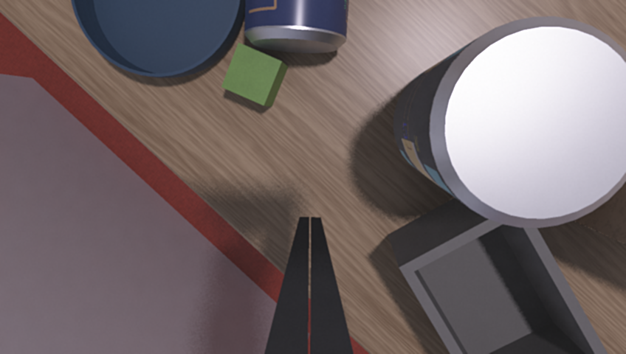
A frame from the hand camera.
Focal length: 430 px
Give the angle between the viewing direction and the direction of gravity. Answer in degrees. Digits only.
9
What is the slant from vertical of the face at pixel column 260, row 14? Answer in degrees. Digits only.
56
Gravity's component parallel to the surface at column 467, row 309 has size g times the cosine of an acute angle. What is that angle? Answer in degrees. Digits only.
90
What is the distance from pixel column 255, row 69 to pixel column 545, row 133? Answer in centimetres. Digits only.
14.9
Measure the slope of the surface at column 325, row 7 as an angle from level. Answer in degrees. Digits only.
37
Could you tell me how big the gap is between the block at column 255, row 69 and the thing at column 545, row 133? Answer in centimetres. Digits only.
6.7
